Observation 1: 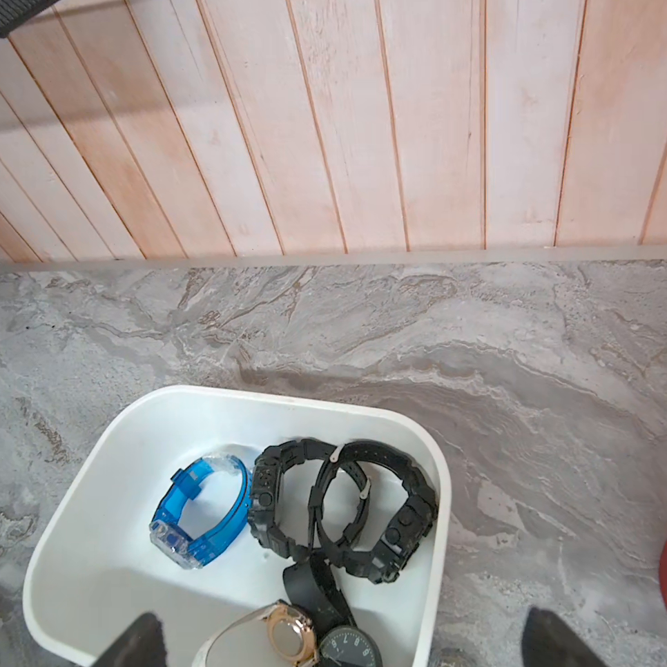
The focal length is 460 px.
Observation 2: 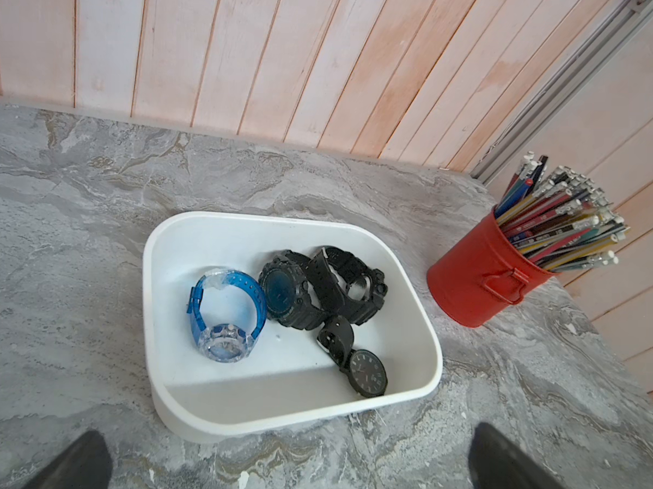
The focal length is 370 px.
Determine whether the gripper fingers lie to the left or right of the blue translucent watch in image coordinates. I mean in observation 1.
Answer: right
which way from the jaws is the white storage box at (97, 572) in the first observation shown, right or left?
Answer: left
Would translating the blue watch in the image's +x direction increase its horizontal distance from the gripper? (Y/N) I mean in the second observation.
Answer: N
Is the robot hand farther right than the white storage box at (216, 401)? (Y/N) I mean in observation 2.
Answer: Y
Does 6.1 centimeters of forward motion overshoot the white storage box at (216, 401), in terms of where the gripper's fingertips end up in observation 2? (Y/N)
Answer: N
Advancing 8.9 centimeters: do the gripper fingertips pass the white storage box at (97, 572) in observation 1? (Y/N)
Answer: N
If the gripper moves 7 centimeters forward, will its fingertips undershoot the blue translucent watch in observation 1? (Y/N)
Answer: Y
